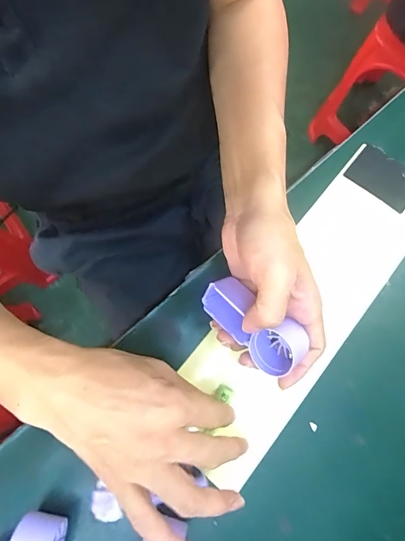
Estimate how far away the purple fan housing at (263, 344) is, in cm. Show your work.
Edges: (217, 281), (296, 365)
Actual size ≈ 9.7 cm
Apparent size = √((296 - 217)² + (365 - 281)²) = 115 px
Focal length ≈ 350 px
Depth = focal length × actual size / apparent size = 350 × 9.7 / 115 = 29.5 cm
